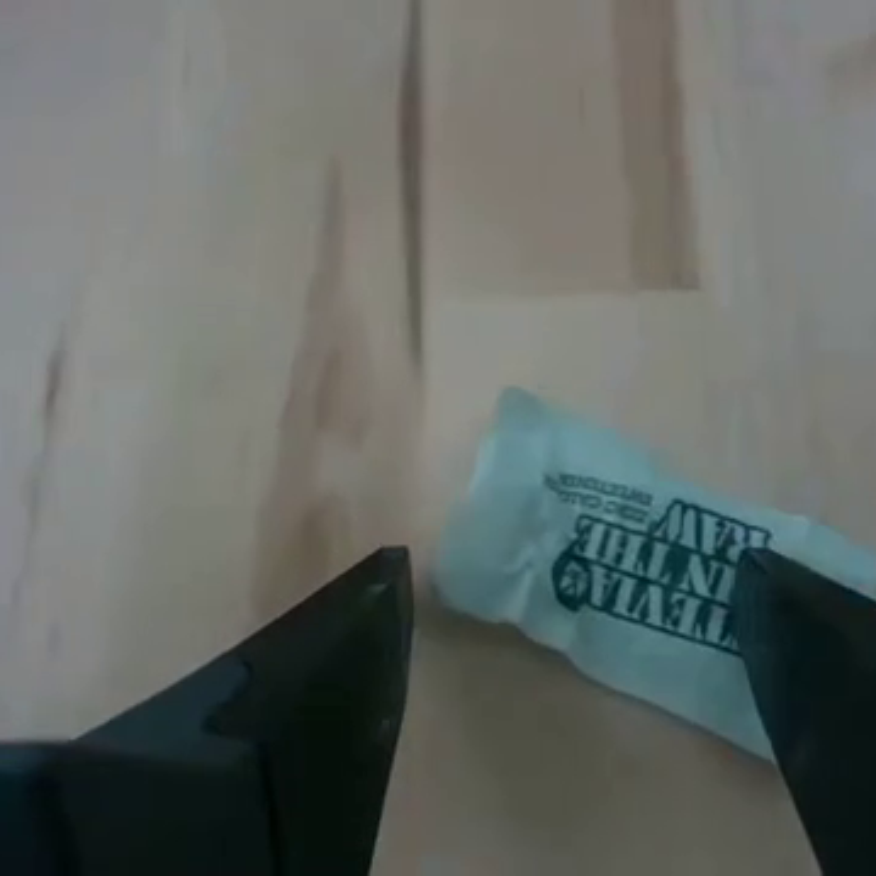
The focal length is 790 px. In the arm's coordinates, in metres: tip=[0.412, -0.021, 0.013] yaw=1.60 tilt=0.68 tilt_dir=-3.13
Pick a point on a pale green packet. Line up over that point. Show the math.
Pale green packet: at (587, 556)
Spot straight below the gripper: (578, 582)
Error right in the picture: about 0.002 m
Error up in the picture: about 0.004 m
Picture right, in the arm's axes = (cos(yaw), sin(yaw)) = (cos(1.60), sin(1.60)) = (-0.029, 1.000)
Picture up, in the arm's axes = (-sin(yaw), cos(yaw)) = (-1.000, -0.029)
Move = error right * picture right + error up * picture up = 0.002 * (-0.029, 1.000) + 0.004 * (-1.000, -0.029) = (-0.004, 0.002) m
Goal = tip + move = (0.412, -0.021) + (-0.004, 0.002) = (0.408, -0.019) m
Length of the move = sqrt((-0.004)^2 + 0.002^2) = 0.004 m
Lined up already (within 0.02 m)? 0.004 < 0.02, so yes
